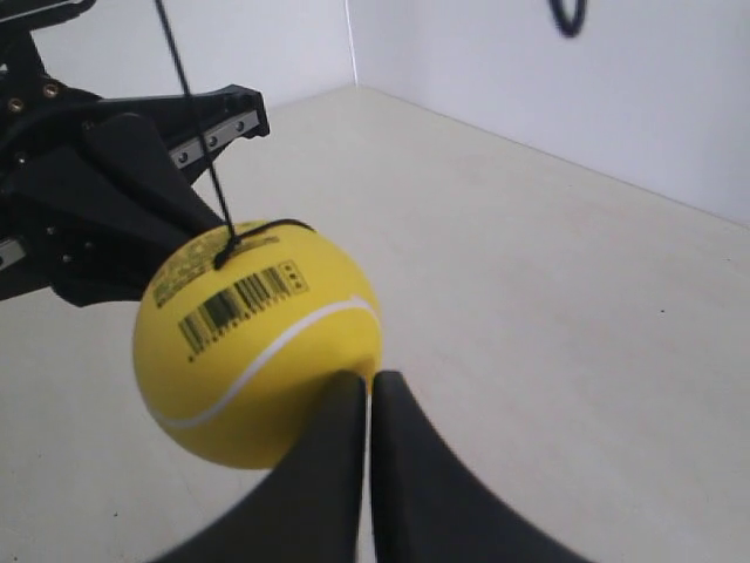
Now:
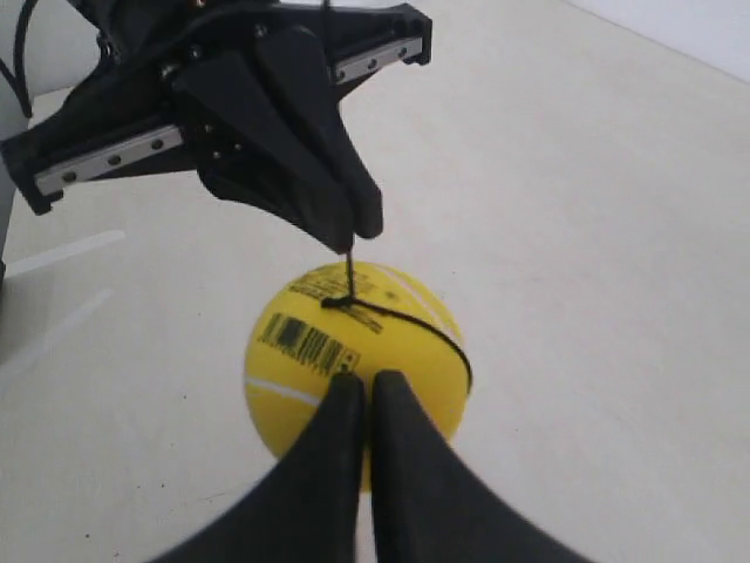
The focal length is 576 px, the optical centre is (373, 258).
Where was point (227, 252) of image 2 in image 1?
[80, 384]
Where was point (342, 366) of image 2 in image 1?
moved
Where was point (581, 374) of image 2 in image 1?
hidden
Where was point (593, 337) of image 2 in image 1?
[460, 426]
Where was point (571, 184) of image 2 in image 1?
[434, 275]
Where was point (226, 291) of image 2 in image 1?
[76, 429]
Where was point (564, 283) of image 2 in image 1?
[431, 373]
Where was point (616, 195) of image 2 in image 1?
[476, 281]
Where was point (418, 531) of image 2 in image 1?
on the gripper
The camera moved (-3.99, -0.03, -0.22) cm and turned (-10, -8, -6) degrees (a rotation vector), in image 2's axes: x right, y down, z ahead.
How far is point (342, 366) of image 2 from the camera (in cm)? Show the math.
In image 1: it moved, so can't triangulate
Depth ≈ 11.5 cm
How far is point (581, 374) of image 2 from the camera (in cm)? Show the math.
In image 1: hidden, so can't triangulate
Depth ≈ 33.4 cm
